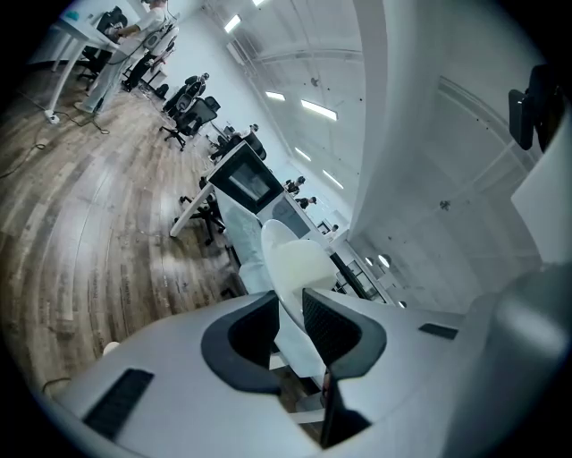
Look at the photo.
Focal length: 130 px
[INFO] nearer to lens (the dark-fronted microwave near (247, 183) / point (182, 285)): the dark-fronted microwave near (247, 183)
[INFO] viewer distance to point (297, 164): 218.4 inches
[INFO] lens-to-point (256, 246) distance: 22.7 inches
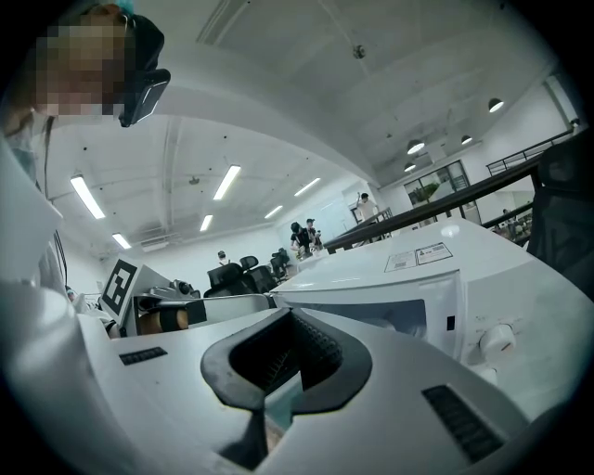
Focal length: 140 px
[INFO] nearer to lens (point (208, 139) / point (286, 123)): point (286, 123)
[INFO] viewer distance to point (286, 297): 11.2 inches
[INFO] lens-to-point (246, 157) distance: 112.0 inches
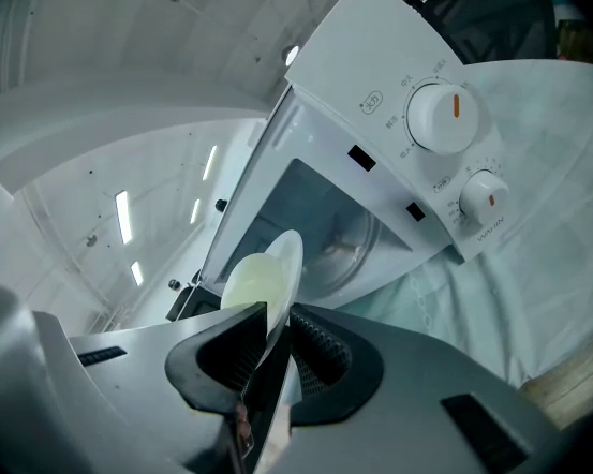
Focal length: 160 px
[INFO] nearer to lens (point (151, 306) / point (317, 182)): point (317, 182)
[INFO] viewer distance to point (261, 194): 5.9 inches
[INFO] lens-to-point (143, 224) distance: 106.9 inches
